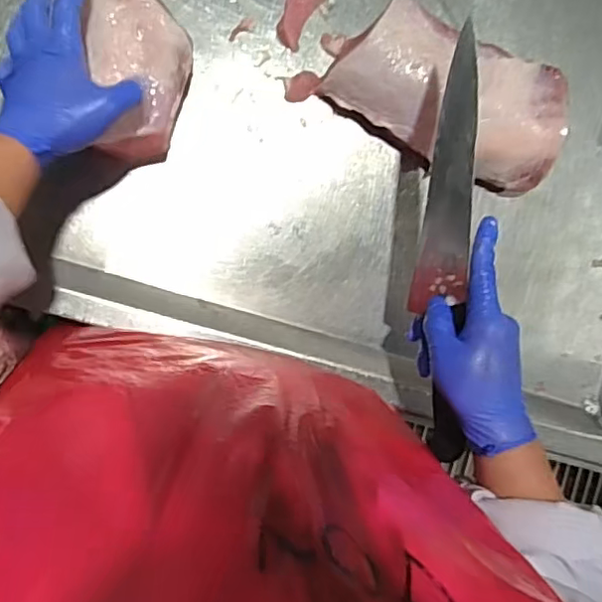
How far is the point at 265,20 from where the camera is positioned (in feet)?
1.870

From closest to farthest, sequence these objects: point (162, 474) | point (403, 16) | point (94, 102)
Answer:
point (162, 474)
point (94, 102)
point (403, 16)

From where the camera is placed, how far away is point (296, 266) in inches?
23.27

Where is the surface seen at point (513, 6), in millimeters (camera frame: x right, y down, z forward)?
(221, -309, 614)

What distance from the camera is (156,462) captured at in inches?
11.22

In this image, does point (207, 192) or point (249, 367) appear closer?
point (249, 367)

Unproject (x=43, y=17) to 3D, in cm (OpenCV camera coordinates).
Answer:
(-21.0, -23.1, 45.3)

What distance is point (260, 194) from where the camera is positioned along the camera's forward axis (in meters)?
0.580

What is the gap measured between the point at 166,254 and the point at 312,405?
0.867 feet

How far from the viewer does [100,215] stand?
1.824 ft

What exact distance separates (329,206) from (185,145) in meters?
0.155

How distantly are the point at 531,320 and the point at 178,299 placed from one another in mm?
370

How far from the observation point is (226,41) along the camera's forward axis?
56.7 centimetres

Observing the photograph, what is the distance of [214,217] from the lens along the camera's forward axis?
57.9 cm

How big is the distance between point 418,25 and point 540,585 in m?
0.451

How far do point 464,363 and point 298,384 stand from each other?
0.454ft

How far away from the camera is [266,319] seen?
58.9 centimetres

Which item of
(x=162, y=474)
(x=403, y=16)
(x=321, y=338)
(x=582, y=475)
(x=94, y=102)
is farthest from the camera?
(x=582, y=475)

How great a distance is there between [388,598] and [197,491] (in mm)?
91

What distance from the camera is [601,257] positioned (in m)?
0.645

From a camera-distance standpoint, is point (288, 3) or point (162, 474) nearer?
point (162, 474)

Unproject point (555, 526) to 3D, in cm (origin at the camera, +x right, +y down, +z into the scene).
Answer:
(17.6, 15.5, 43.8)

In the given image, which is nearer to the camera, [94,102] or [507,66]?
[94,102]
